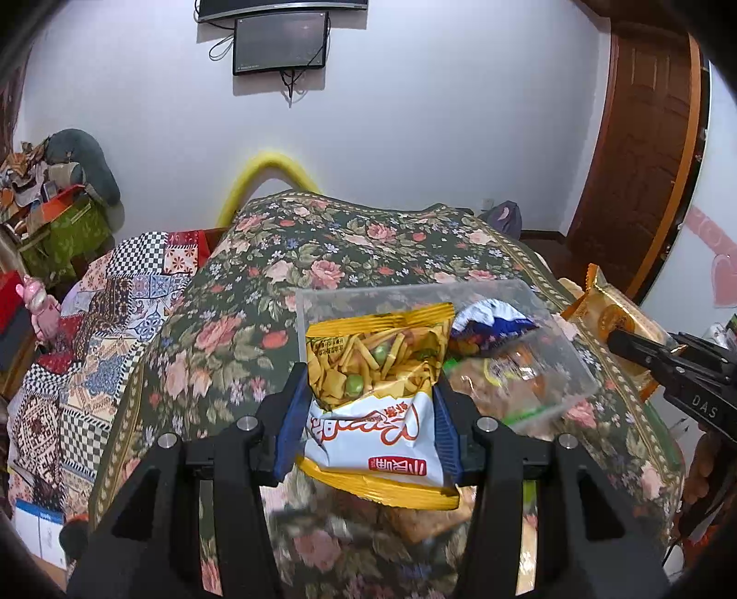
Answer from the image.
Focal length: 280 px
Camera-to-spot at pixel 462,250 range? No need to be exact. ~532 mm
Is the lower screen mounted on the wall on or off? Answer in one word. Off
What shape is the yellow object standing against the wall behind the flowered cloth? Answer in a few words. a curved arch
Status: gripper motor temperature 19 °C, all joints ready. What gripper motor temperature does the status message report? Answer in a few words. 19 °C
Of the bin at 567,355 and the spot at pixel 281,151, which lies nearer to the camera? the bin at 567,355
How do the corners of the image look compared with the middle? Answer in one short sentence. The corners are dark, while the middle is brighter.
Measure the bin at 567,355 to the spot at pixel 462,250, straight line. No need to be exact. ~337 mm
